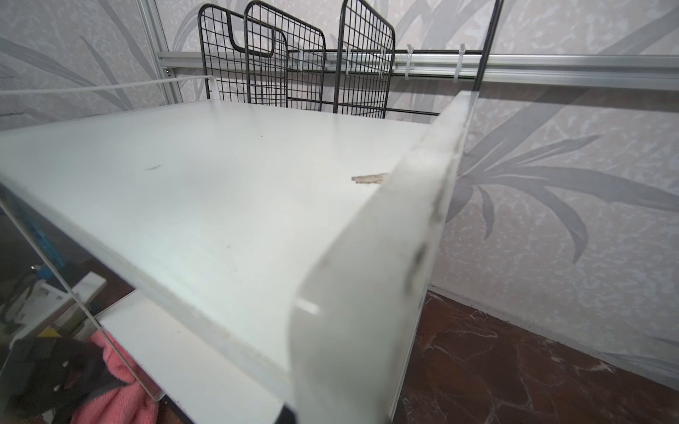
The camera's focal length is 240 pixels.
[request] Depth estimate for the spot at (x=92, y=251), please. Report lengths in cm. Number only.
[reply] 6.7
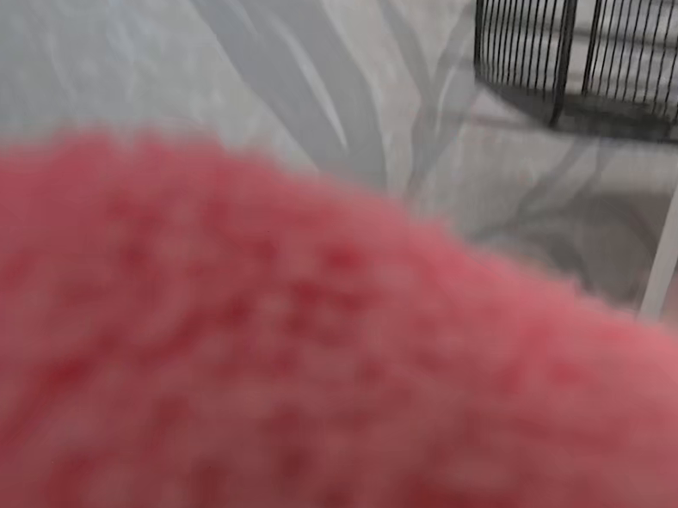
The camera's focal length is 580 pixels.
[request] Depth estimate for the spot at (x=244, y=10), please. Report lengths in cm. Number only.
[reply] 43.9
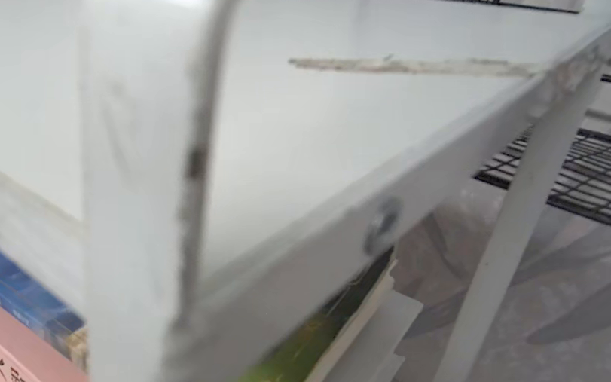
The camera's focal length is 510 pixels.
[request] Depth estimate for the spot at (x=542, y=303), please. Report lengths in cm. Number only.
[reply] 49.5
